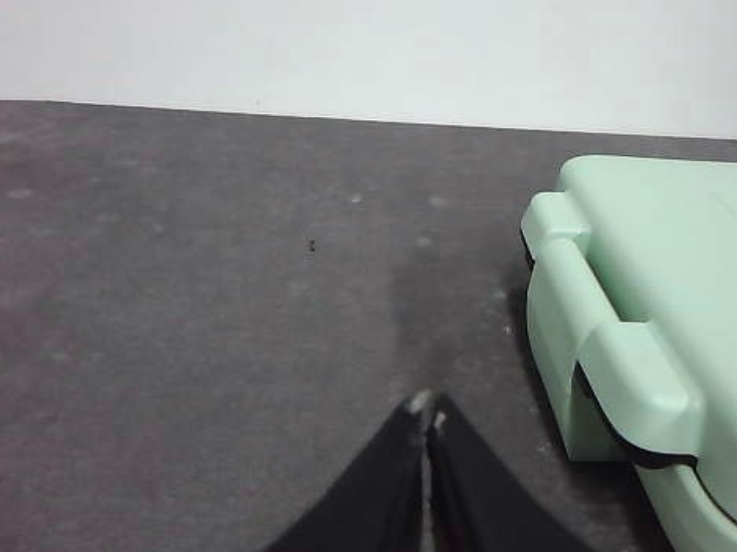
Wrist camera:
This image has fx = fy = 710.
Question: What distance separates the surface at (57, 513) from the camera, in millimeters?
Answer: 280 millimeters, roughly.

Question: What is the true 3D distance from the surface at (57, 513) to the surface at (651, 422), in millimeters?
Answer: About 217 millimeters apart.

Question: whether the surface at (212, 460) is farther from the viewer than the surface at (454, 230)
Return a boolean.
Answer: false

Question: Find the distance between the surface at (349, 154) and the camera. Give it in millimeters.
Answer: 631 millimeters from the camera.

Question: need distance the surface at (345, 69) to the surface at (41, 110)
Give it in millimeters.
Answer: Roughly 289 millimeters in a straight line.

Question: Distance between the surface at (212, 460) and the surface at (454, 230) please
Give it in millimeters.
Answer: roughly 261 millimeters

